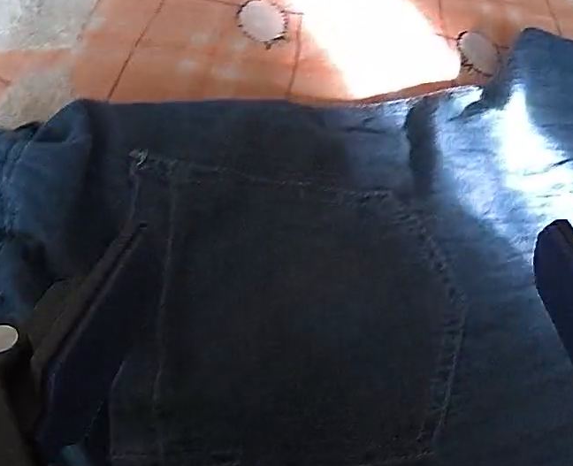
What's the straight distance from pixel [187, 444] over to pixel [562, 83]? Answer in mm. Roughly is fine. Answer in JSON. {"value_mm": 226}
quick check: pixel [476, 120] or pixel [113, 298] closer to cam? Answer in JSON. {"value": "pixel [113, 298]"}
Looking at this photo, what's the depth of pixel [11, 68]? Answer in mm. Roughly is fine. Answer in JSON. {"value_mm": 224}
For pixel [562, 83] and pixel [380, 411], whose distance to the camera is larger? Answer in JSON. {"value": "pixel [562, 83]"}
